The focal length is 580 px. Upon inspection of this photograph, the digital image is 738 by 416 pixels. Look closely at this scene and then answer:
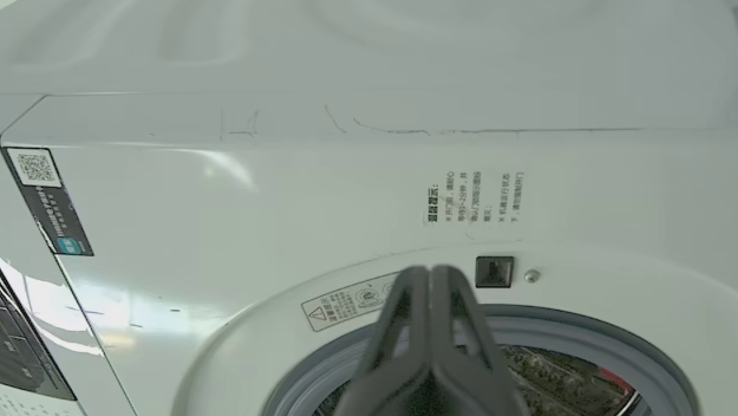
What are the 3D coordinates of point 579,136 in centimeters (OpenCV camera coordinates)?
(9.8, -3.4, 26.7)

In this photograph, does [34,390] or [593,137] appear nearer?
[593,137]

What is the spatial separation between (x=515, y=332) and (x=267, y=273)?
6.26 inches

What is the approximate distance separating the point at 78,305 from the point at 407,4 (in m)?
0.310

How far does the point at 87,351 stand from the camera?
14.87 inches

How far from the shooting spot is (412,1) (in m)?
0.460

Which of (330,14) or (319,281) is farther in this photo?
(330,14)

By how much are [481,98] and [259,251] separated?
0.141 m

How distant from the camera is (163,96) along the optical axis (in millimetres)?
322

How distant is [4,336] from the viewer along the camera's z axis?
15.22 inches

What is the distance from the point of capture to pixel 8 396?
1.408ft

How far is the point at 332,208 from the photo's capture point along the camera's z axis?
297 mm

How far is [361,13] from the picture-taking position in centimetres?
43.6

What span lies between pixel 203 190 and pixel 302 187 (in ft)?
0.163

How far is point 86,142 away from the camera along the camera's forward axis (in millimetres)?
289

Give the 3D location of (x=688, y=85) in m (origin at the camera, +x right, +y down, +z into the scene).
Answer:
(0.170, -0.066, 0.298)

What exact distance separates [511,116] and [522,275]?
0.346ft

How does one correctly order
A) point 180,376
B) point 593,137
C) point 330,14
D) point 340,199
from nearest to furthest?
point 593,137, point 340,199, point 180,376, point 330,14

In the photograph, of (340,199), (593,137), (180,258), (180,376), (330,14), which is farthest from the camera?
(330,14)

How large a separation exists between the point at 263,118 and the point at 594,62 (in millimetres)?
190

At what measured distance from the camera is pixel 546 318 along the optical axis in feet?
1.174

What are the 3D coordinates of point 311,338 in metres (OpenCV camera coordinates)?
(-0.038, 0.085, 0.382)

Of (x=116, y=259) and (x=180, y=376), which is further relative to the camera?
(x=180, y=376)
